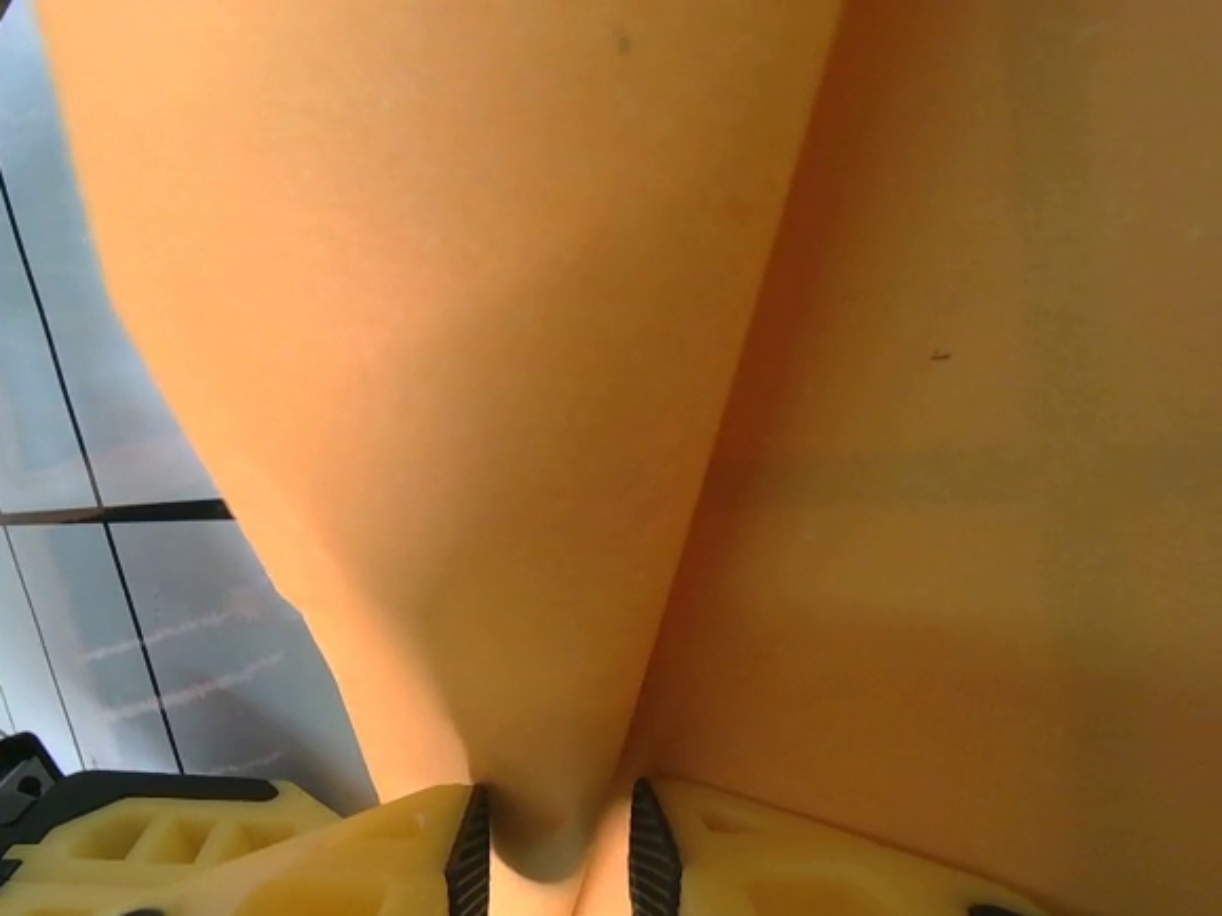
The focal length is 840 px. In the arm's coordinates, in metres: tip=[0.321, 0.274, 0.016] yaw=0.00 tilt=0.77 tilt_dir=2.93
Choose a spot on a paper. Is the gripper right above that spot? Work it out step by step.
Paper: pixel (505, 317)
Where the gripper would land: (564, 823)
Offset right in the image ≈ -0.001 m
Offset up in the image ≈ 0.056 m
Image right, in the arm's axes = (cos(yaw), sin(yaw)) = (cos(0.00), sin(0.00)) = (1.000, 0.000)
Image up, in the arm's axes = (-sin(yaw), cos(yaw)) = (0.000, 1.000)
Move = offset right * image right + offset up * image up = -0.001 * (1.000, 0.000) + 0.056 * (0.000, 1.000) = (-0.001, 0.056) m
Target = tip + move = (0.321, 0.274) + (-0.001, 0.056) = (0.320, 0.330) m
Length of the move = sqrt((-0.001)^2 + 0.056^2) = 0.056 m
Lined up (within 0.02 m)? 0.056 >= 0.02, so no
